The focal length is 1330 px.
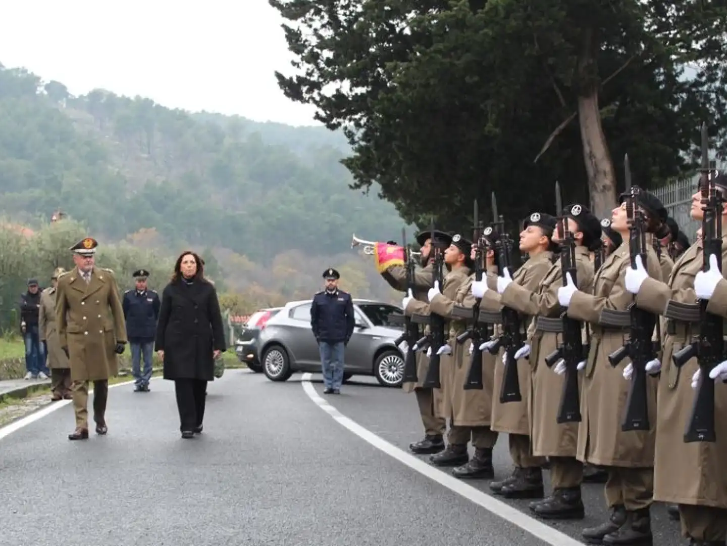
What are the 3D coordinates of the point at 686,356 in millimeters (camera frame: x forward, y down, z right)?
(5766, 359, 1387)

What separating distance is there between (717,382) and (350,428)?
7.86m

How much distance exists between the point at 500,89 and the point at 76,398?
11.5m

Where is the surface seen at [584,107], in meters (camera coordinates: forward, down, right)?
(23.54, -2.90, 3.89)

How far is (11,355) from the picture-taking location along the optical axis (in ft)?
94.2

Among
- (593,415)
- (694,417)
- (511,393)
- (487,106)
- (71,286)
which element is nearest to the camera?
(694,417)

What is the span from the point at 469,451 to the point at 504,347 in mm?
3053

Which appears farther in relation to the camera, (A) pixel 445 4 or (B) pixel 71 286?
(A) pixel 445 4

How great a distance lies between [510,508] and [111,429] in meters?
6.44

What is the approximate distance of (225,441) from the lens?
12223 mm

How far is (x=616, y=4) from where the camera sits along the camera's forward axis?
69.6 feet

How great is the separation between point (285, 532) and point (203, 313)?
6.28m

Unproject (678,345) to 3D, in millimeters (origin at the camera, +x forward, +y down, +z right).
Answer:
(6170, 331, 1449)

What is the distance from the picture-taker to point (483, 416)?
945 centimetres

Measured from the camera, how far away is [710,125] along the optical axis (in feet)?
83.4

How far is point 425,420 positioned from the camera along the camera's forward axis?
36.6 ft

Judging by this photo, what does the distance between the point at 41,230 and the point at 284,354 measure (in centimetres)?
4616

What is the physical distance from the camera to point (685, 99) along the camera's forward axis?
983 inches

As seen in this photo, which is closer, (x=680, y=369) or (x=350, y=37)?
(x=680, y=369)

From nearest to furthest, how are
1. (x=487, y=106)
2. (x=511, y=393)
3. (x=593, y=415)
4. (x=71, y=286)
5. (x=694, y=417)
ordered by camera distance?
(x=694, y=417), (x=593, y=415), (x=511, y=393), (x=71, y=286), (x=487, y=106)

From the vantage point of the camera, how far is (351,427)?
44.9ft

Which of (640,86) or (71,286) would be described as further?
(640,86)

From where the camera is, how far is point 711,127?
82.7 ft
